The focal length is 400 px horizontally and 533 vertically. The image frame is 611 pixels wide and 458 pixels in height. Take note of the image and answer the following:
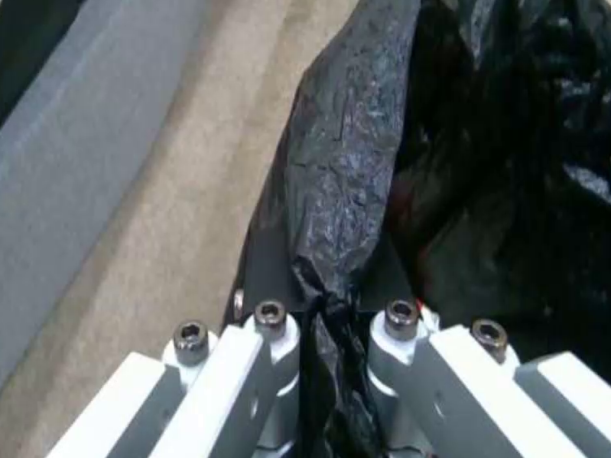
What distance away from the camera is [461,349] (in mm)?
83

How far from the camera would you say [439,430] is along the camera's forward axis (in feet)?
0.27

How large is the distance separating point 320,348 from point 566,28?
0.14 metres

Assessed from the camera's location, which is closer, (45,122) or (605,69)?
(605,69)

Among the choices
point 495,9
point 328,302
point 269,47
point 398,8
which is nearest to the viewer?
point 328,302

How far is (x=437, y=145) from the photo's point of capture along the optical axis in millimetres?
177

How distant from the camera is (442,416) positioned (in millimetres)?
82

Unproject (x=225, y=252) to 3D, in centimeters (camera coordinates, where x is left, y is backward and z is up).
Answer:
(10.8, -52.9, -2.3)

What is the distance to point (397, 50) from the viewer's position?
0.397ft

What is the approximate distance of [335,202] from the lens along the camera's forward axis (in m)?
0.10

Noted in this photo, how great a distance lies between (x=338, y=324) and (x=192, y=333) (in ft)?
0.12

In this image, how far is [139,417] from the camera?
73 millimetres

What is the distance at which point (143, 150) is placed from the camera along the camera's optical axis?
570mm

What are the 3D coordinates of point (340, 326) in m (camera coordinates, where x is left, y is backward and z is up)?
(-0.008, -0.098, -0.018)

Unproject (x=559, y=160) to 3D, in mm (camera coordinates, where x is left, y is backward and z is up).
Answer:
(-114, -185, 23)

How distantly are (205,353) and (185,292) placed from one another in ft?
1.42

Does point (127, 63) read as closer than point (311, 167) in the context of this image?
No

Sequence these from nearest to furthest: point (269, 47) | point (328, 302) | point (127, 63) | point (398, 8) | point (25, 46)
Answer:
point (328, 302) → point (398, 8) → point (25, 46) → point (127, 63) → point (269, 47)

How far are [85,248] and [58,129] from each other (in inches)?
5.51

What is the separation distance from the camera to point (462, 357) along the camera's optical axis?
81mm

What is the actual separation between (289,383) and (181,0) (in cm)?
62.3

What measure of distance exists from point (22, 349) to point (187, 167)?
0.894 ft

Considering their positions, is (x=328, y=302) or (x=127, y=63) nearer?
(x=328, y=302)
